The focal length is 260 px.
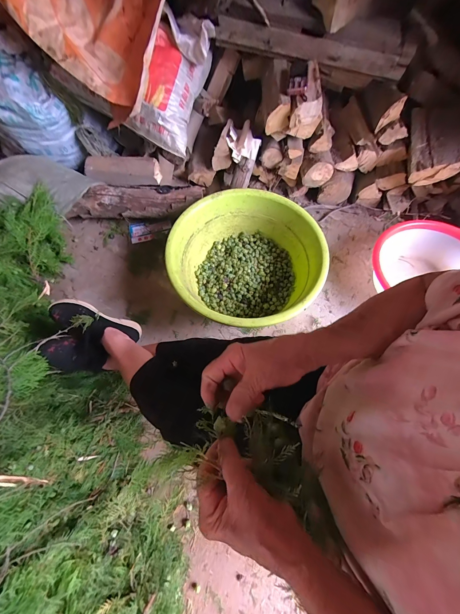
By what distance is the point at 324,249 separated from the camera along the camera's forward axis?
2.420 ft

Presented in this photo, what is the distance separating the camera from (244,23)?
692 millimetres

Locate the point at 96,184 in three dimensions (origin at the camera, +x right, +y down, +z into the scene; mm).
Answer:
(-473, -434, 909)

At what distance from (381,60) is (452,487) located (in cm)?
91.8

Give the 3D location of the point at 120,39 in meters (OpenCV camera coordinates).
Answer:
(-0.289, -0.707, 0.678)

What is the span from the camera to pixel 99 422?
70.0 centimetres

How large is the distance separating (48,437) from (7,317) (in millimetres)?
291

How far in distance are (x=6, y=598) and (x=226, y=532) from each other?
0.508 metres

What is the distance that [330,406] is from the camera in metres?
0.345

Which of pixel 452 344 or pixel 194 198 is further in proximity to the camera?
pixel 194 198

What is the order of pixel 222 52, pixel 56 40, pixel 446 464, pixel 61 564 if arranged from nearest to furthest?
pixel 446 464
pixel 61 564
pixel 56 40
pixel 222 52

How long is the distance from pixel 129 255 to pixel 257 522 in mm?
897

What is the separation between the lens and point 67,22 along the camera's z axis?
2.171 feet

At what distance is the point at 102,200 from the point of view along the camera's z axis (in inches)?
34.68

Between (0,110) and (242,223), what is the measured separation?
0.790 metres

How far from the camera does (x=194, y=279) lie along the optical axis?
2.906ft

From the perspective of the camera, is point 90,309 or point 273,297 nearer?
point 90,309

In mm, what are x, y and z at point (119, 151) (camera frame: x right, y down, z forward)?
(-464, -656, 1083)

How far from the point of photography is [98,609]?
0.529 m

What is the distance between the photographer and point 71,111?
82.6 centimetres

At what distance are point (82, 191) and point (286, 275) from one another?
0.744m

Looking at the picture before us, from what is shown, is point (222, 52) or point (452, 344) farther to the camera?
point (222, 52)

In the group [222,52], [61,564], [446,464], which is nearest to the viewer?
[446,464]
